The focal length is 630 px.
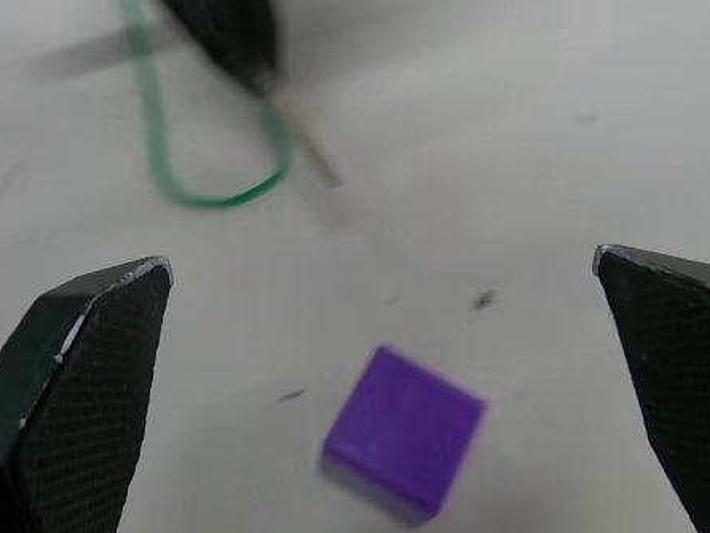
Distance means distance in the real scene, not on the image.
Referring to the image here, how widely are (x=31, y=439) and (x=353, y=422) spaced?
0.291 ft

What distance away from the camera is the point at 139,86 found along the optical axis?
0.735 ft

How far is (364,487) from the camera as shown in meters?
0.149

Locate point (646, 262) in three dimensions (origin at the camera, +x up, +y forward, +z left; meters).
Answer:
(0.001, 0.092, -0.042)

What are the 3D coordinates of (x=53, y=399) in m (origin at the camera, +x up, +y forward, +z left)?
(-0.013, 0.062, 0.030)

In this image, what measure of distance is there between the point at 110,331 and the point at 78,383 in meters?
0.010

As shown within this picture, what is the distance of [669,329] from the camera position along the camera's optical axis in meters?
0.085

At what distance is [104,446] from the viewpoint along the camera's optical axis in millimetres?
75

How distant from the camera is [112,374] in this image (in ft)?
0.252

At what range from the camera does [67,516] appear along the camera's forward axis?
0.065 metres

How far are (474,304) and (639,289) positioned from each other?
0.248ft

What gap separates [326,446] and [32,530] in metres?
0.082

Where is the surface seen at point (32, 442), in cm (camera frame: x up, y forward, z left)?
(-1.7, 5.9, 3.1)

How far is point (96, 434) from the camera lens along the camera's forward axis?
7.2 cm

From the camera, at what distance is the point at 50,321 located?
2.76 inches

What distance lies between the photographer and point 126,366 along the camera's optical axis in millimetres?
83

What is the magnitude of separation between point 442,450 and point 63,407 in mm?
90

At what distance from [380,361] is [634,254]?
0.215 ft
